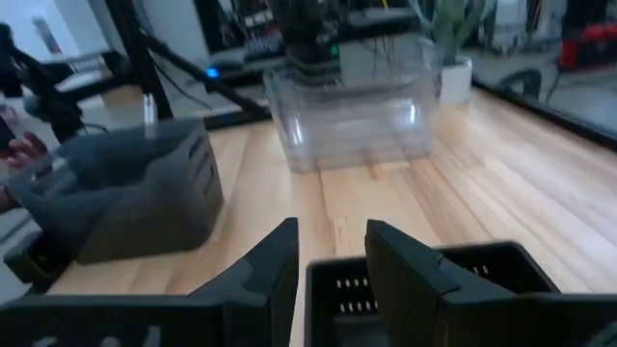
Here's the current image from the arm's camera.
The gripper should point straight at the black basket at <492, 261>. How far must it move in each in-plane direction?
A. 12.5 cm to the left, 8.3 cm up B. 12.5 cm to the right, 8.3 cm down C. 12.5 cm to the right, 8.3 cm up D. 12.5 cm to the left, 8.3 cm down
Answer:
B
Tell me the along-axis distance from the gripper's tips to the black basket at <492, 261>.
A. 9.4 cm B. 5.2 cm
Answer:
A
